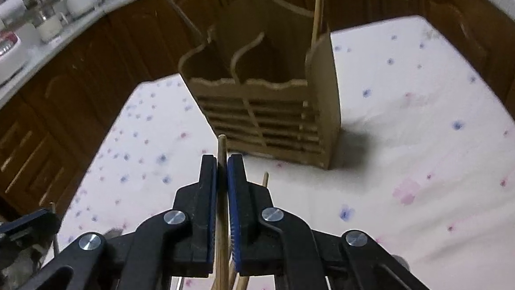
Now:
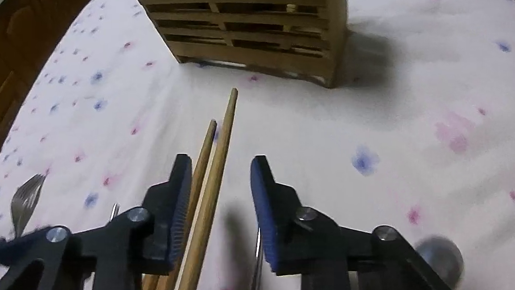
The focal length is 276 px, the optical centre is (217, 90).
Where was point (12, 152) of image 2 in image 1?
[85, 210]
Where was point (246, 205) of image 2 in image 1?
hidden
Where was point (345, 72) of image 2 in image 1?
[337, 158]
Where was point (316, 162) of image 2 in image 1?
[317, 215]
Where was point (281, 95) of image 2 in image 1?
[296, 176]
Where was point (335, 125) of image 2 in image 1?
[329, 193]
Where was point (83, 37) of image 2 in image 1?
[139, 122]
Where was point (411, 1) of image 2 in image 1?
[390, 100]
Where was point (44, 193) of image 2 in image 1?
hidden
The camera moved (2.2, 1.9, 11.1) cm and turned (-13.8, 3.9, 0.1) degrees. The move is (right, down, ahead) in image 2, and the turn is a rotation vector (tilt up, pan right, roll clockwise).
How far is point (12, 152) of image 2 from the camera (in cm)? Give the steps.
In image 1: (85, 210)
Lens distortion: too large to triangulate
Depth by eye ~ 25.0 cm
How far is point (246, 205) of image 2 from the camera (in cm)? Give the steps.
In image 1: hidden, so can't triangulate
Depth by eye ~ 14.1 cm
